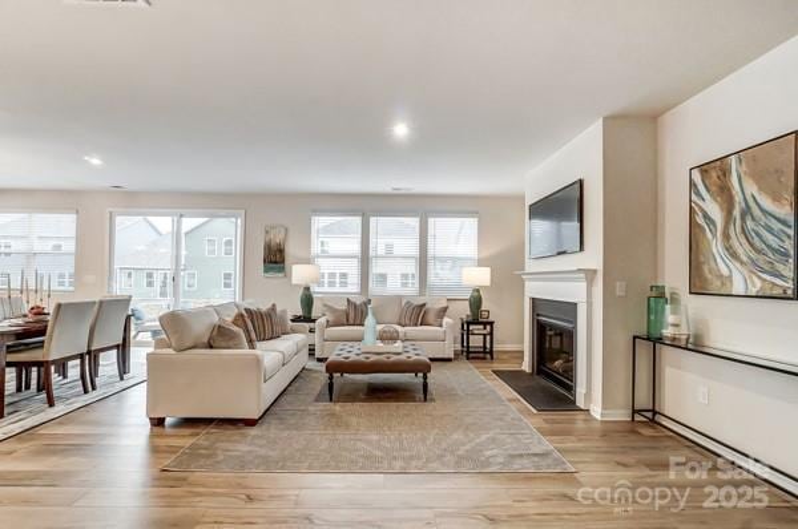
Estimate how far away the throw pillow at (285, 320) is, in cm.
563.7
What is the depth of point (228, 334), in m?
3.832
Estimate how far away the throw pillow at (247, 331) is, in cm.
419.9
